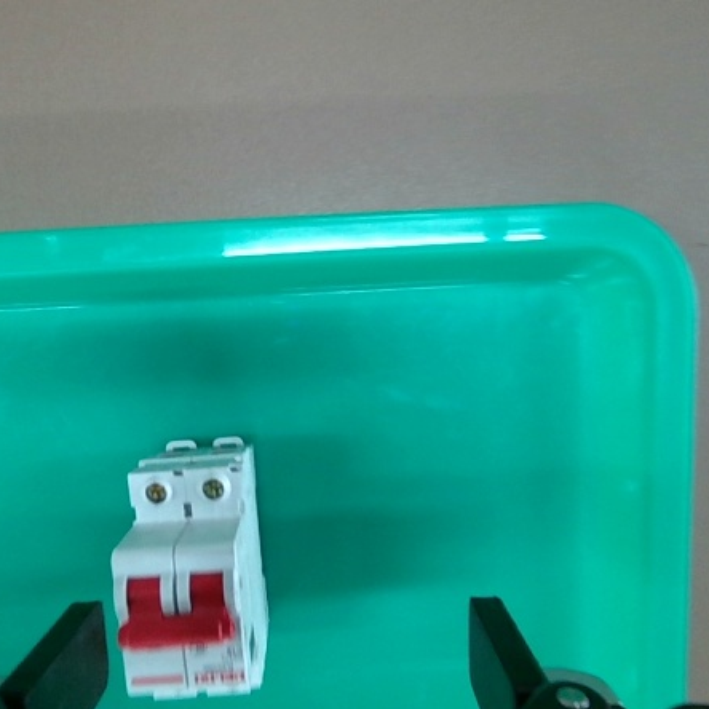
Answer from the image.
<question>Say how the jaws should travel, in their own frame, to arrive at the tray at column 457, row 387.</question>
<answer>It's 2.4 inches to the right, 2.0 inches up and 3.0 inches forward in the gripper's frame.</answer>
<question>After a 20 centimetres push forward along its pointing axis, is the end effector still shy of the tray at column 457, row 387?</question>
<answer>Nope.</answer>
